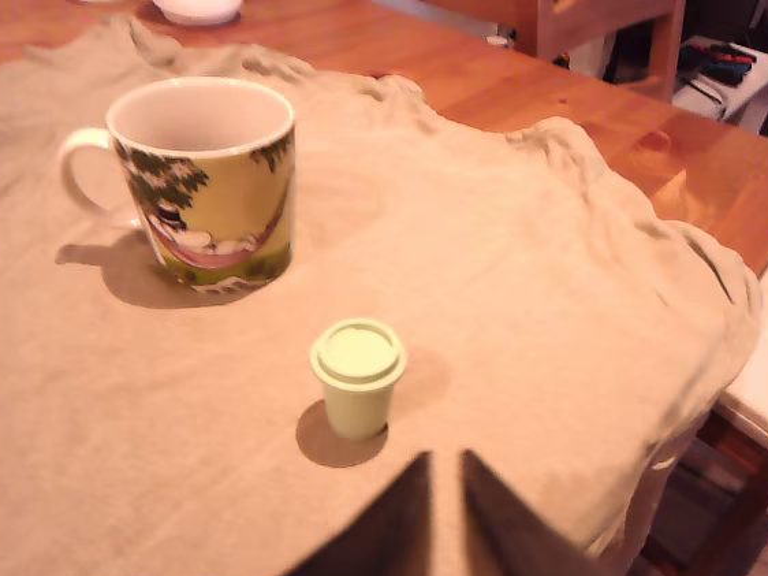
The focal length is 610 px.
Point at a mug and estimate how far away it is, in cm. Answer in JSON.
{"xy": [212, 178], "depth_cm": 26.1}
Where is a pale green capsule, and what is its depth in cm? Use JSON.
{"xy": [357, 375], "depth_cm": 22.1}
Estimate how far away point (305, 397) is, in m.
0.26
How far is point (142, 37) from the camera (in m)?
0.49
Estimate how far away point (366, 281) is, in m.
0.33
